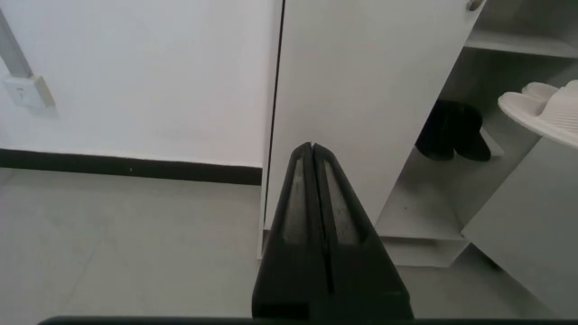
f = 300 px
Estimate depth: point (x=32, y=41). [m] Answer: about 0.633 m
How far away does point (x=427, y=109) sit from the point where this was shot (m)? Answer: about 0.447 m
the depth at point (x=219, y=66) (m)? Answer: about 0.672 m
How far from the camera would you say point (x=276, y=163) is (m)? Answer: about 0.498 m
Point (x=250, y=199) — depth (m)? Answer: about 0.868 m
